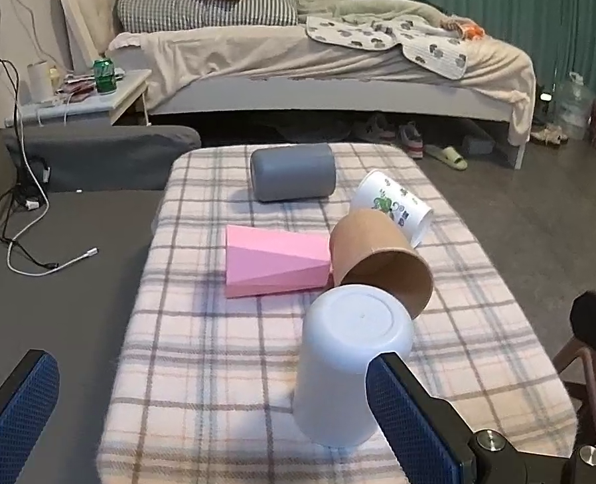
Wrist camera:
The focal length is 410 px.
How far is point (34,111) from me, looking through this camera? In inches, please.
That's 41.1 inches.
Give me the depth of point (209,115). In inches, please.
It's 77.3 inches away.
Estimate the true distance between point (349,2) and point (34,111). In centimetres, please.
About 166.0 centimetres apart.
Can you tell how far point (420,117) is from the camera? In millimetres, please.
Its depth is about 2005 millimetres.
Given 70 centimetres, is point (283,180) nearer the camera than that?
Yes.
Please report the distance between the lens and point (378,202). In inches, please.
Close to 17.6 inches.
